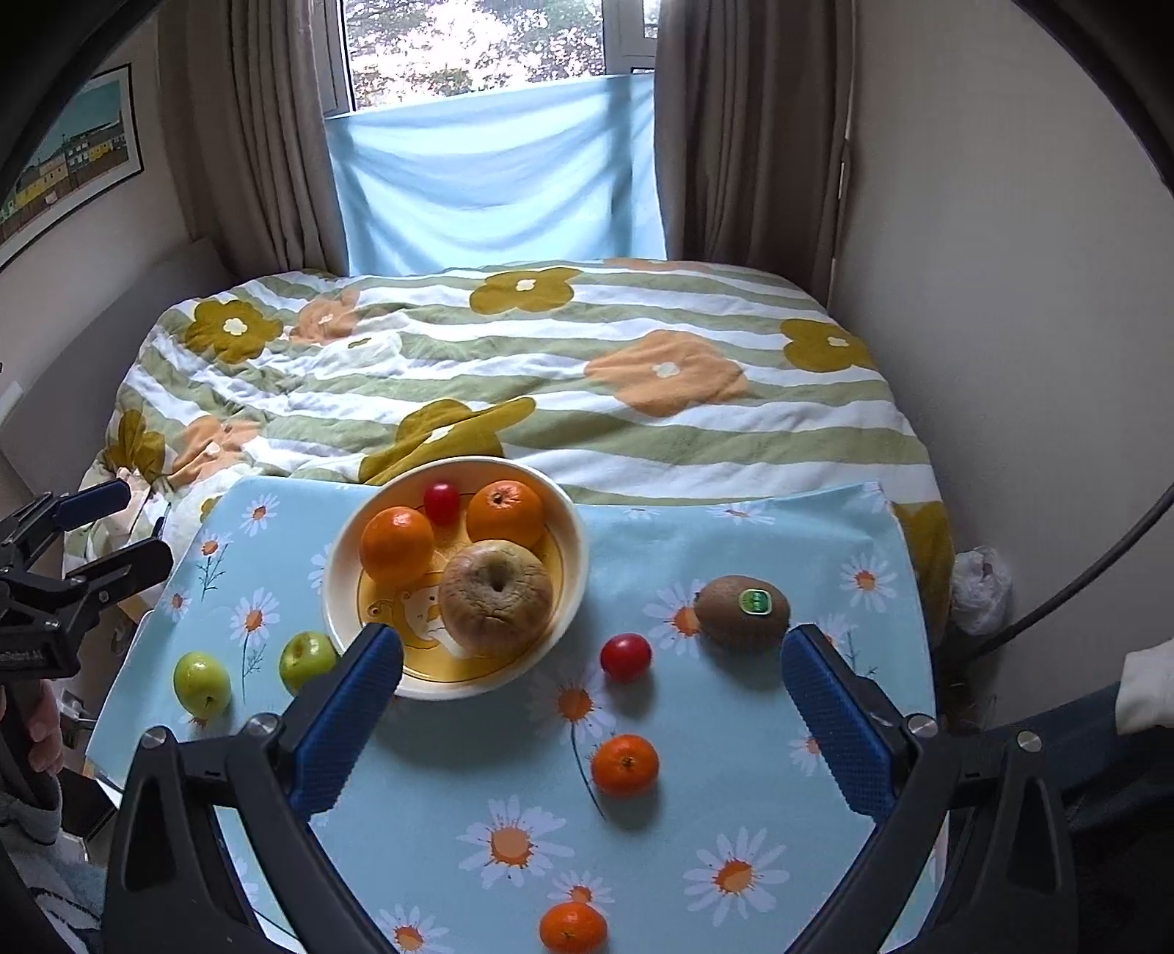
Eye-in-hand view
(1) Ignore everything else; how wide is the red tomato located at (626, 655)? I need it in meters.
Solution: 0.033 m
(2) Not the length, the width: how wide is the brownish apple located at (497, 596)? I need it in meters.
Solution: 0.069 m
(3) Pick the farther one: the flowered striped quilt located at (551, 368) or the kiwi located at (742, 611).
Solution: the flowered striped quilt
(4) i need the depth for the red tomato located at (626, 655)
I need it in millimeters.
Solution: 266 mm
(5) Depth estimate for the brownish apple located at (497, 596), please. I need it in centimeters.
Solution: 25.1 cm
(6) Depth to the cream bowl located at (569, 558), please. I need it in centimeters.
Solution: 31.9 cm
